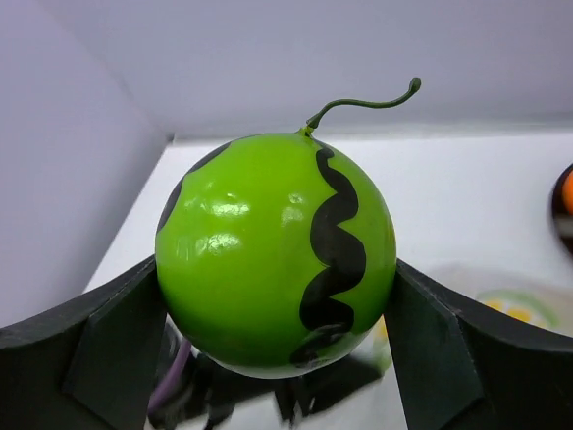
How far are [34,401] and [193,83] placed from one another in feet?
2.553

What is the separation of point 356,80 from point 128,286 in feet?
1.954

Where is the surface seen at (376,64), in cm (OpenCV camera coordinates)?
(13.7, -23.0, 59.0)

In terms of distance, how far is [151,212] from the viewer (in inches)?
33.05

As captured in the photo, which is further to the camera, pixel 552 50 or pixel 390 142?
pixel 390 142

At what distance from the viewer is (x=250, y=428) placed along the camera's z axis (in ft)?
1.627

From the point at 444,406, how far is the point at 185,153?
2.913ft

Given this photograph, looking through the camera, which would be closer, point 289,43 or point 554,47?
point 554,47

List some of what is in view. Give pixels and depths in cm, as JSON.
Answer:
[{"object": "dark-rimmed plate", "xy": [559, 211], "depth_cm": 48.1}, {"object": "bright green fake fruit", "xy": [273, 260], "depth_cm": 10.0}]

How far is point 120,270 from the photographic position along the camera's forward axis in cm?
77.4

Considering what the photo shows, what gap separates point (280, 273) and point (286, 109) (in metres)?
0.683

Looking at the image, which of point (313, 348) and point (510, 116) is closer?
point (313, 348)

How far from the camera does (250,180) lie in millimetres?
107

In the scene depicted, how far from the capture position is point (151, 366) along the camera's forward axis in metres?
0.124

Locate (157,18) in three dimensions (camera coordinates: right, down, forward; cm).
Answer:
(-22.0, -33.6, 64.3)

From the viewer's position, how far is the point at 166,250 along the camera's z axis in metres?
0.113

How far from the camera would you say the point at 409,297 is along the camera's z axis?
11.5cm

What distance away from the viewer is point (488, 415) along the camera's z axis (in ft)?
0.239
